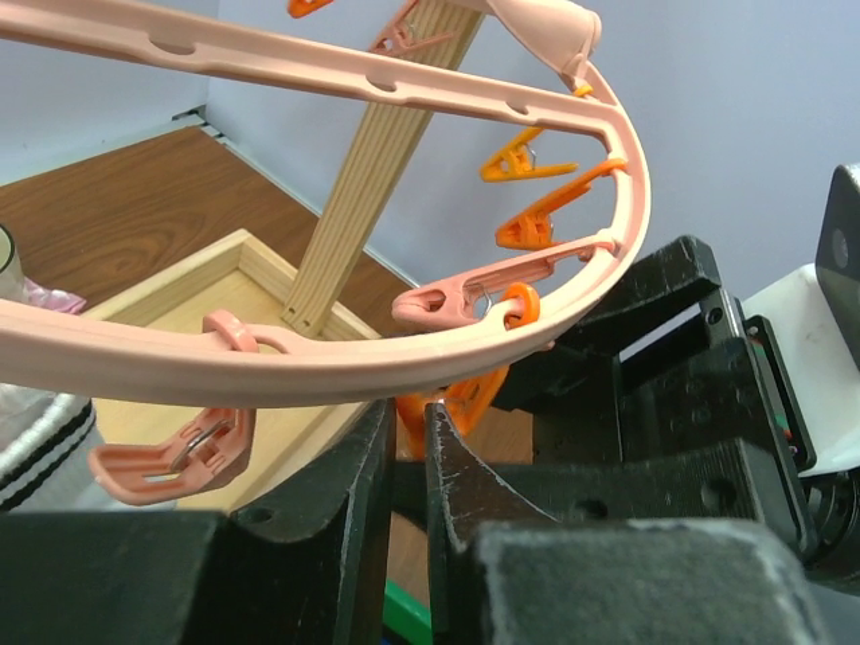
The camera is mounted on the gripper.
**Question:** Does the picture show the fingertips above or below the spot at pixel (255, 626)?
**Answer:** In the picture, the fingertips are above the spot at pixel (255, 626).

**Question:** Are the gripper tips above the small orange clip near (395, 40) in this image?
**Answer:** No.

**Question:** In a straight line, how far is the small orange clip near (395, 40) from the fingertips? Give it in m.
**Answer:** I estimate 0.278 meters.

